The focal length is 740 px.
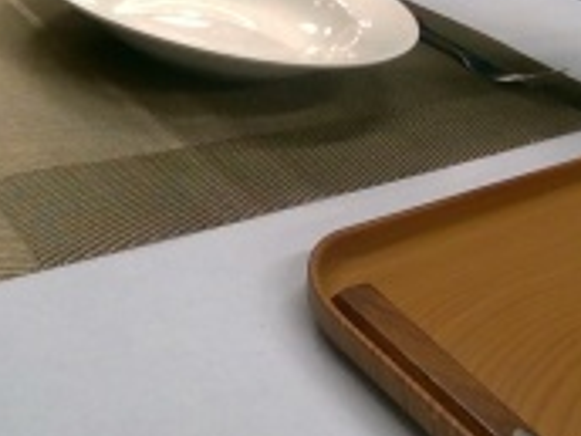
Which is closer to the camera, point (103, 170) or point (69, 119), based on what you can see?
point (103, 170)

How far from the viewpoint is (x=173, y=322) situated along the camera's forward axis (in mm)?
213

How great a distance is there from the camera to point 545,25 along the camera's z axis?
613 millimetres

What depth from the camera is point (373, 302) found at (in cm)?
22.2

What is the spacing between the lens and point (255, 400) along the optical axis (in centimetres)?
19.7

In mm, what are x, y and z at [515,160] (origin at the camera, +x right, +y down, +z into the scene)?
(107, -28, 371)

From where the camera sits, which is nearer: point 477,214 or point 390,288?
point 390,288

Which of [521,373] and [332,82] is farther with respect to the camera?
[332,82]

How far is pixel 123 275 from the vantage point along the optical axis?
0.224 meters

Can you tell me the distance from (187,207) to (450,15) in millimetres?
385

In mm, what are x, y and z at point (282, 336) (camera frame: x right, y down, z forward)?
(-3, 35, 221)

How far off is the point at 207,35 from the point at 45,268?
21.3 centimetres

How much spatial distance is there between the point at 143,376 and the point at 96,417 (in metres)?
0.019

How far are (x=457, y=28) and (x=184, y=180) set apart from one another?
33.5cm

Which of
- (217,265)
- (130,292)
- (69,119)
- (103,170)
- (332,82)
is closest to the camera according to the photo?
(130,292)

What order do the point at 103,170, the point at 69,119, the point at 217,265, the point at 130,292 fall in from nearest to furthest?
the point at 130,292 < the point at 217,265 < the point at 103,170 < the point at 69,119

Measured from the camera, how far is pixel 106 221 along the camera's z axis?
0.244 metres

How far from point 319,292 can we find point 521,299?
0.085 meters

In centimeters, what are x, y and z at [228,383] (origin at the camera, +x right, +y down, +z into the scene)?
(-1.7, 4.4, 20.0)

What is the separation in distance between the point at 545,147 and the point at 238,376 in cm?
25.5

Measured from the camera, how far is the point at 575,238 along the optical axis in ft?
1.024

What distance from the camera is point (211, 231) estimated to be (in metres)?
0.256

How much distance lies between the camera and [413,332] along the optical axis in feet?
0.707
